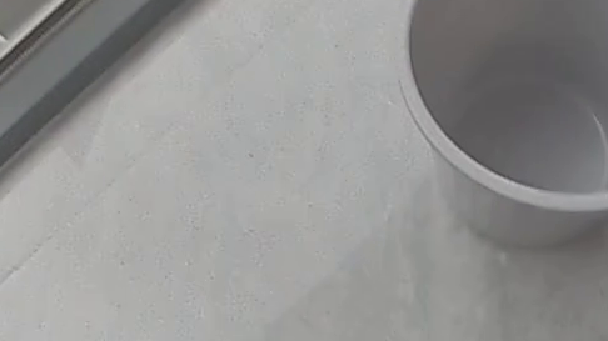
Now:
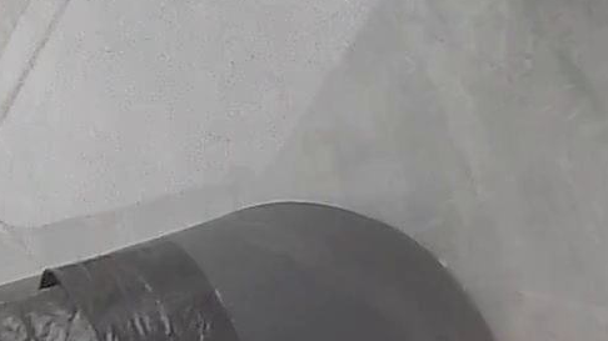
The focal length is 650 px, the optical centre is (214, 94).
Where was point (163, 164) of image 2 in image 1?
out of view
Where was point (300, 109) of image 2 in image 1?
out of view
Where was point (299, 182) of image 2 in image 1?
out of view
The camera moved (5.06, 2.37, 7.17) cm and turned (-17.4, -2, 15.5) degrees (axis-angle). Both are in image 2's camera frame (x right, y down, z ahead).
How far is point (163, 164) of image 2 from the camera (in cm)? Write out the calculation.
Match in image 1: out of view, so can't triangulate
Depth ≈ 61.2 cm
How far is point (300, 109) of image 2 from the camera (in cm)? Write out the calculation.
Match in image 1: out of view, so can't triangulate
Depth ≈ 55.9 cm
